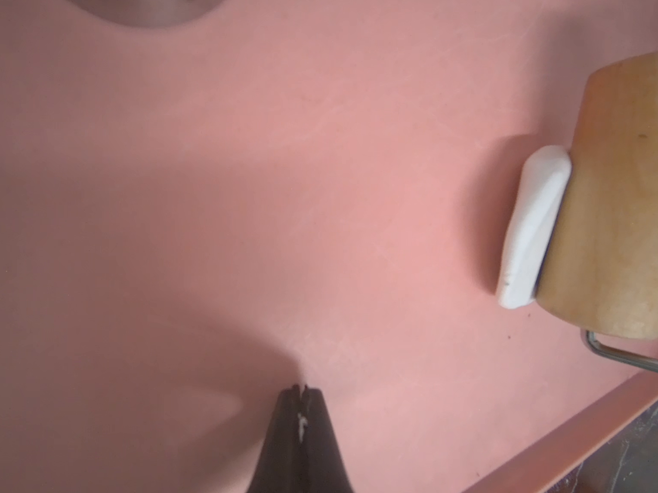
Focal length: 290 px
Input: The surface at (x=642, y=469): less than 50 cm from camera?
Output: Yes
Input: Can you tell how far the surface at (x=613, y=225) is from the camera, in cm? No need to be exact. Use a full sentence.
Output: The surface at (x=613, y=225) lies at roughly 12 cm from the camera.
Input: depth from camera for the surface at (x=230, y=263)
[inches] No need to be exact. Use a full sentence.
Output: The estimated depth of the surface at (x=230, y=263) from the camera is 3 in.
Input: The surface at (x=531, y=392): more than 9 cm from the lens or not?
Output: Yes
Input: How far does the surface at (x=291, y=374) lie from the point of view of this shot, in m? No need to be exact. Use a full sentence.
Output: In this image, the depth of the surface at (x=291, y=374) is roughly 0.10 m.
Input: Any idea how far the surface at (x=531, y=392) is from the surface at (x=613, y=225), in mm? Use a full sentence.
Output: distance from the surface at (x=531, y=392) to the surface at (x=613, y=225) is roughly 93 mm
